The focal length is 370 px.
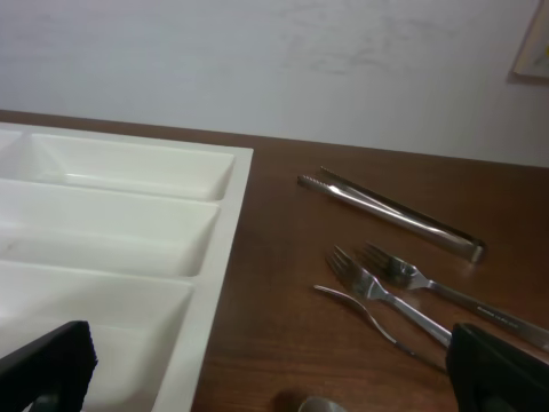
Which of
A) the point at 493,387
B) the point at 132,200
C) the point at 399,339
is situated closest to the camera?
the point at 493,387

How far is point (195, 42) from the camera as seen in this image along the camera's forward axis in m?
0.540

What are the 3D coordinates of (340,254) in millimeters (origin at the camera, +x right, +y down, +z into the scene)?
(65, 48, 369)

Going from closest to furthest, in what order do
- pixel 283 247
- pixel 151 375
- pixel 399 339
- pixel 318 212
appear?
pixel 151 375 < pixel 399 339 < pixel 283 247 < pixel 318 212

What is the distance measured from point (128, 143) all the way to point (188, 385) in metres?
0.316

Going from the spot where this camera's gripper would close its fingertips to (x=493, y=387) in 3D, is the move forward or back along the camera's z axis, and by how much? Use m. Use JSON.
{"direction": "back", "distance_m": 0.017}

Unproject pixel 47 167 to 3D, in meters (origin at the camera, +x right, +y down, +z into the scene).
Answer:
(-0.269, -0.045, 0.431)

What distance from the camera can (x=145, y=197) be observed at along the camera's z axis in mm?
339

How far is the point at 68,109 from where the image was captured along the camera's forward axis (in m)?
0.598

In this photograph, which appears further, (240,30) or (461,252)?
(240,30)

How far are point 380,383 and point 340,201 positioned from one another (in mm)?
239

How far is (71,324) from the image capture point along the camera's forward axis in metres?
0.088

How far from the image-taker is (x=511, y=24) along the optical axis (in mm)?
515

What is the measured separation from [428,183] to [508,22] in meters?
0.246

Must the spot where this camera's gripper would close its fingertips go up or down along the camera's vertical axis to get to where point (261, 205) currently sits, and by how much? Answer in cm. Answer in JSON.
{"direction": "up", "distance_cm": 3.5}

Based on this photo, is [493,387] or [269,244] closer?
[493,387]

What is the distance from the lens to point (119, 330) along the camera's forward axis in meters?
0.270

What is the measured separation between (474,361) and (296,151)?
1.662ft

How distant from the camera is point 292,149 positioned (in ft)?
1.913

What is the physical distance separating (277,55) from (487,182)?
1.194 ft

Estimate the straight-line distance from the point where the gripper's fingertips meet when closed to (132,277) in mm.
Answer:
184

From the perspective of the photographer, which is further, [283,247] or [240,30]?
[240,30]

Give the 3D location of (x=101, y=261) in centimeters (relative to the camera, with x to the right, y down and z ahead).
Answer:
(-15.5, 5.0, 32.9)

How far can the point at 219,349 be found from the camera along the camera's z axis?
0.269 metres

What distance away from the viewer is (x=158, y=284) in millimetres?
251

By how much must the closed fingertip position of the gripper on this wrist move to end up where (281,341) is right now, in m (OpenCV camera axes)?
(0.008, 0.068, 0.186)

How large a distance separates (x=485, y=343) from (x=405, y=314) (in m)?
0.252
